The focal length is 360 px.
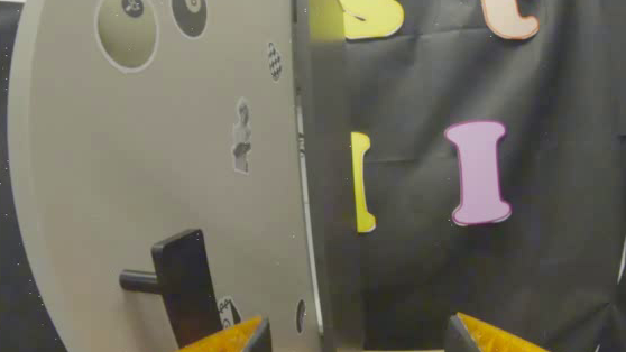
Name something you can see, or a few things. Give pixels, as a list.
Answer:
- dark cabinet panel [333,222]
- grey shoe cabinet door [152,144]

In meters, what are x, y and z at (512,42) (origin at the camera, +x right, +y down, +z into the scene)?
(0.509, -0.410, 0.779)

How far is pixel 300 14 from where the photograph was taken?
0.425m

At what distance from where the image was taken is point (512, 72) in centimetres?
78.6

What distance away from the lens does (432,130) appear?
0.879 metres

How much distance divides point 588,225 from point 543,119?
35.1 cm

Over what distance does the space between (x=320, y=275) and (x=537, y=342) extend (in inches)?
33.21

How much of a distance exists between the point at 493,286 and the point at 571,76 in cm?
68.5

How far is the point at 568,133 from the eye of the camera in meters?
0.746

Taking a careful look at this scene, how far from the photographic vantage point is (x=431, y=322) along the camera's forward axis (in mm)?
911

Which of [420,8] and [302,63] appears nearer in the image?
[302,63]

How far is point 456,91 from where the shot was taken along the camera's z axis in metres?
0.849

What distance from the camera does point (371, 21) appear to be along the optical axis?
3.014 feet

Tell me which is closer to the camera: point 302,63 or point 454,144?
point 302,63

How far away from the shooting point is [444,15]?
0.841 meters

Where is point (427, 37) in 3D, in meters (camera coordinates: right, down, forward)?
(0.297, -0.428, 0.865)

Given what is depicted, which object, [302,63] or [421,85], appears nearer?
[302,63]

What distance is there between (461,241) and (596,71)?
65.5 cm
